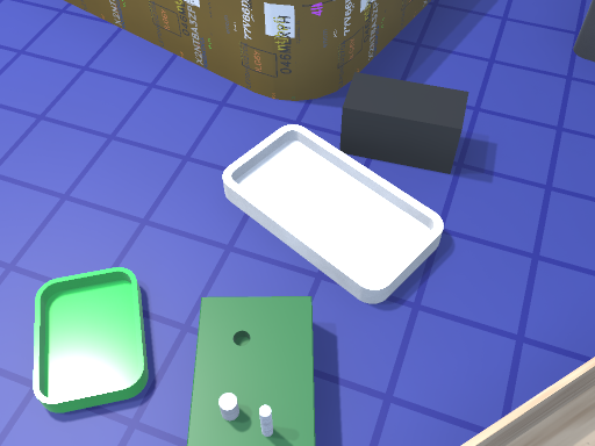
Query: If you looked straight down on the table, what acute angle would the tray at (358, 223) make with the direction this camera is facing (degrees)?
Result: 46 degrees
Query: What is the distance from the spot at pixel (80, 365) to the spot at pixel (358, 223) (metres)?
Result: 0.155 m
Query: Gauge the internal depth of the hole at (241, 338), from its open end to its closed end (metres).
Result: 0.005 m
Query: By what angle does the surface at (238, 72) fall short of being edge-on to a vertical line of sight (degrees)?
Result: 0 degrees
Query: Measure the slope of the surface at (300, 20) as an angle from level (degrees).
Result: 90 degrees
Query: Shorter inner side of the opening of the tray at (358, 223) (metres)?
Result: 0.052 m
